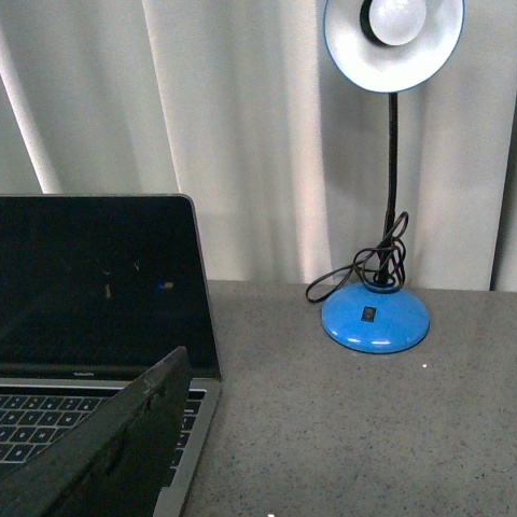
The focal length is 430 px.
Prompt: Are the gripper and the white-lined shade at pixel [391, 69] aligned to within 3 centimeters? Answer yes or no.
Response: no

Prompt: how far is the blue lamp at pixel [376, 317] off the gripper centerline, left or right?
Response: 2.2 inches to the right, roughly.

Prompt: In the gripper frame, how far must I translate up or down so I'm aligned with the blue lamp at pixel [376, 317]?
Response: Move 9.8 inches down.

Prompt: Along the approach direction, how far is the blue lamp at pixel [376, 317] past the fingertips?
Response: Around 13.5 inches forward.

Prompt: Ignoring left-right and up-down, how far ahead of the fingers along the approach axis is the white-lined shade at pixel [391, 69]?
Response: Roughly 13.5 inches.

